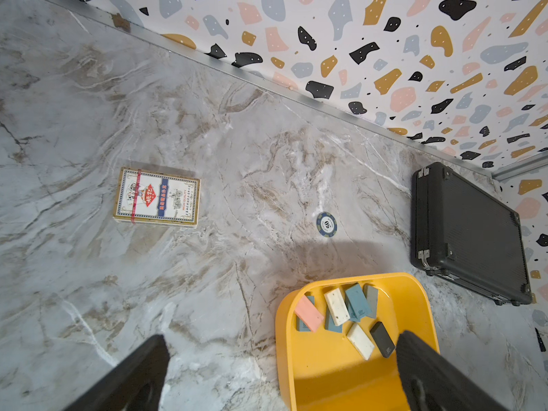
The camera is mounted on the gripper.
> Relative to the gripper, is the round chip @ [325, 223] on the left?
no
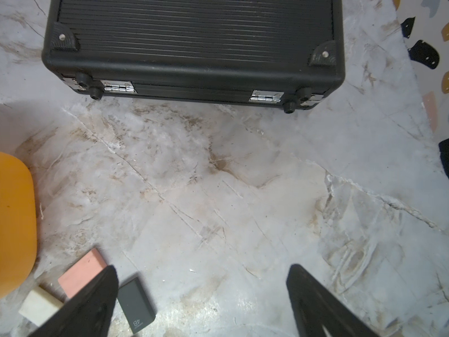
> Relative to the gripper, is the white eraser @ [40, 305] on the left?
yes
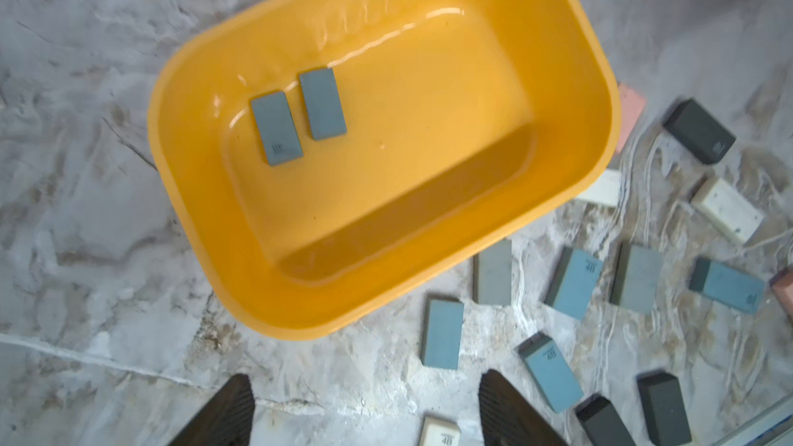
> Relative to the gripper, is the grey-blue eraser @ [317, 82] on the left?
yes
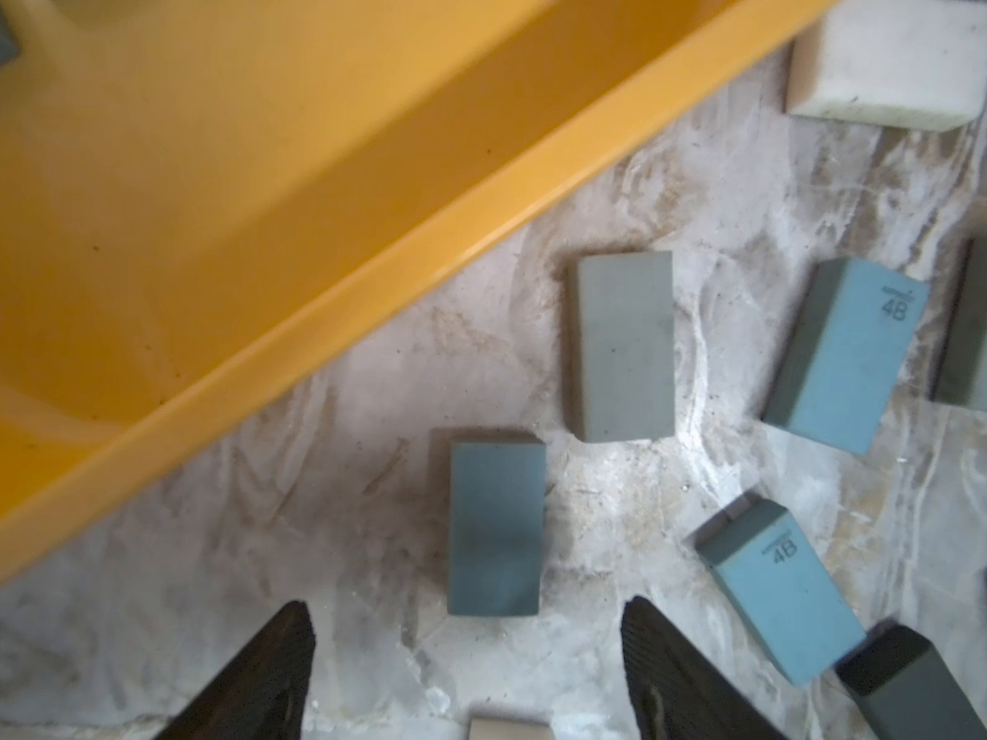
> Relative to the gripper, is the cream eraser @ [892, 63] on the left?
no
